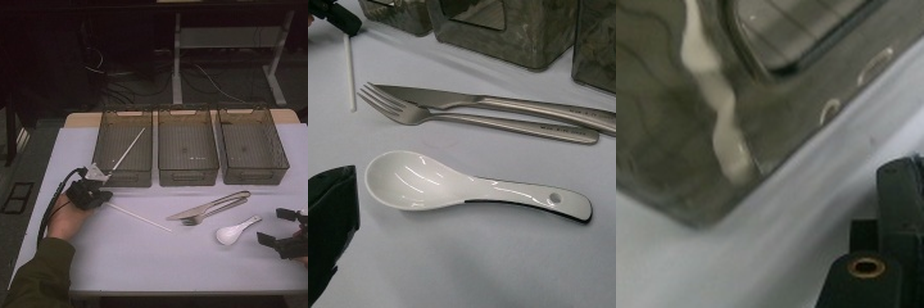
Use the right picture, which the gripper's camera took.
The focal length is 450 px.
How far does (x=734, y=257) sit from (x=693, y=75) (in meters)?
0.058

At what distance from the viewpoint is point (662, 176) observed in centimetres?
9.5

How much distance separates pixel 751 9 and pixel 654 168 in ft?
0.116

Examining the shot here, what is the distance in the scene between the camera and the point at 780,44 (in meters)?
0.088

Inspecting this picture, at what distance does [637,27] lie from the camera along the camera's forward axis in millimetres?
67

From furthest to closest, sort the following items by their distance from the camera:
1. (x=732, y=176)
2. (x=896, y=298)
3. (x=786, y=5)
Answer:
(x=732, y=176) → (x=786, y=5) → (x=896, y=298)

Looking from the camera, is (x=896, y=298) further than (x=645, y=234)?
No

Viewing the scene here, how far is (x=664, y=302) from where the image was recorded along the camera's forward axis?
0.122 metres

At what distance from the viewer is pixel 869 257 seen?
0.070 m

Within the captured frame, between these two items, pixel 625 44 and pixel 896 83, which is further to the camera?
pixel 896 83

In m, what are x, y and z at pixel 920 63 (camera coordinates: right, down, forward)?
(0.044, -0.027, 0.126)

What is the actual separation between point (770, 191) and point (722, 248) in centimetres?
1.9

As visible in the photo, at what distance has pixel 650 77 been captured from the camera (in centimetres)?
7.4

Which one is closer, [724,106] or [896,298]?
[896,298]

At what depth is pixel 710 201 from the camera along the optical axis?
0.114 m

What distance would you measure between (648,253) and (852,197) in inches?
2.21

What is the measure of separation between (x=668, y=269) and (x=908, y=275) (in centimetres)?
7.2

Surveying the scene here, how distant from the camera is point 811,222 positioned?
0.118 meters

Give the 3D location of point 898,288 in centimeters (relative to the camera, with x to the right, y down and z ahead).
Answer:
(1.8, 2.0, 6.2)

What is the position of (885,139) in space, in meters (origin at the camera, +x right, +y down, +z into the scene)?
(0.032, -0.004, 0.121)

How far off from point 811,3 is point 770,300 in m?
0.072

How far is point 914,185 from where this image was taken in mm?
86

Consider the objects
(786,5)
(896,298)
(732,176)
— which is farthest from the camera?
(732,176)
